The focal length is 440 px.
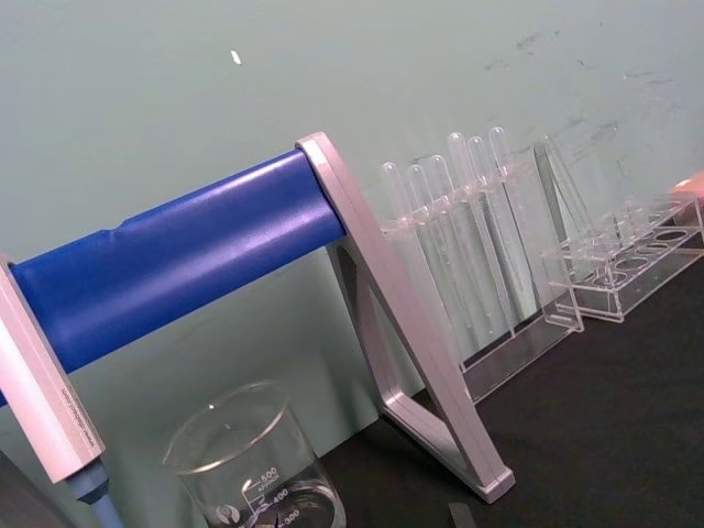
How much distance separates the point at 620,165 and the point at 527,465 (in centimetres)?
48.6

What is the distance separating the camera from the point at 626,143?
0.634m

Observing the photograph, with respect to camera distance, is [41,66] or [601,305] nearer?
[41,66]

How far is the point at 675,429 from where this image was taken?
33.5 cm

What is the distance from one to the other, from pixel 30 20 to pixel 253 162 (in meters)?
0.210

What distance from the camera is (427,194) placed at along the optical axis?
493 millimetres

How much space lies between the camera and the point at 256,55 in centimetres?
42.7

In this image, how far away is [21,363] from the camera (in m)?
0.207

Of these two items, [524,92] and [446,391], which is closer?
[446,391]

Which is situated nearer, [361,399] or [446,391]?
[446,391]

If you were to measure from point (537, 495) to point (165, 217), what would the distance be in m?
0.332

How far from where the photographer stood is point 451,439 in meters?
0.373

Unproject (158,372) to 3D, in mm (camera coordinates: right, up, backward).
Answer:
(-182, -107, -403)

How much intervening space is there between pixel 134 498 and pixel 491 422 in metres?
0.341

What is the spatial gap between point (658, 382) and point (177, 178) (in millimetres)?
474

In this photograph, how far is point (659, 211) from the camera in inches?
24.80

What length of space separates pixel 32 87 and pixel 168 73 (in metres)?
0.109

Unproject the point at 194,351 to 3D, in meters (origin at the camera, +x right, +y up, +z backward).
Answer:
(-0.153, -0.090, -0.413)

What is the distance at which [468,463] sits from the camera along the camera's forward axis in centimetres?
33.0

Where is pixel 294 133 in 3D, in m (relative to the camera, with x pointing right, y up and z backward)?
(-0.061, 0.128, -0.447)

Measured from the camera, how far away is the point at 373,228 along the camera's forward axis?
30.2 cm
